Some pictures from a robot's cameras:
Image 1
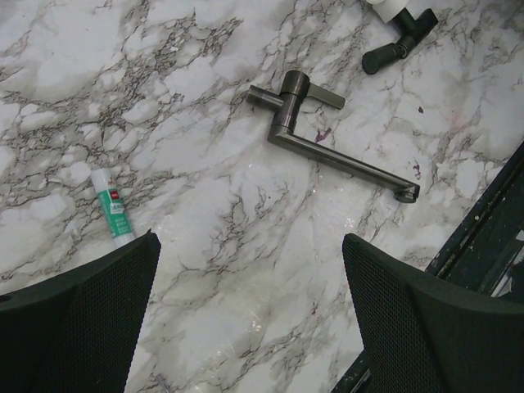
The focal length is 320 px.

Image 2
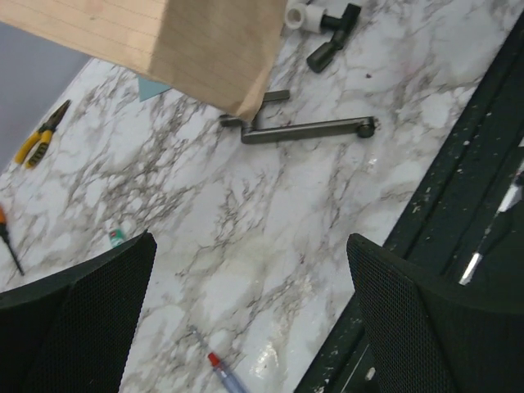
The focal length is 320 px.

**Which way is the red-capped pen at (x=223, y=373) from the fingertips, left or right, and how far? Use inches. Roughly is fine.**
2 inches to the left or so.

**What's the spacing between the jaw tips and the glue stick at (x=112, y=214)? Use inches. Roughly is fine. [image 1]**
I'd put it at 9 inches.

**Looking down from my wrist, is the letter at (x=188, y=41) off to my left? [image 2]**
yes

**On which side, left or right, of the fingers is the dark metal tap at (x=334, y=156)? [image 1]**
Hmm, right.

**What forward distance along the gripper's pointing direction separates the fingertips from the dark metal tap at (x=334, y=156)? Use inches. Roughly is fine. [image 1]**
Close to 7 inches.

